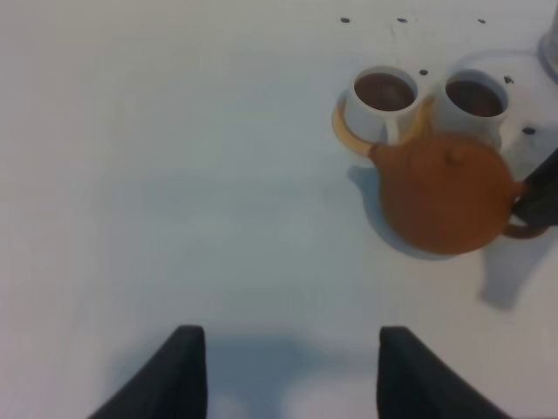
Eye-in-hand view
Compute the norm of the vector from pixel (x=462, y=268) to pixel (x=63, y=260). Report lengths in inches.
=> About 10.4 inches.
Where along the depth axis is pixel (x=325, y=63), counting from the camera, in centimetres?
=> About 47.4 centimetres.
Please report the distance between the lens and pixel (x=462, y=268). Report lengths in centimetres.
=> About 36.5 centimetres.
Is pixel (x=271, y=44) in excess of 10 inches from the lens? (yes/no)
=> Yes.
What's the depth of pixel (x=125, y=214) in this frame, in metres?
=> About 0.366 metres.
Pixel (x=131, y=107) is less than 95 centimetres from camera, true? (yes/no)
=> Yes.
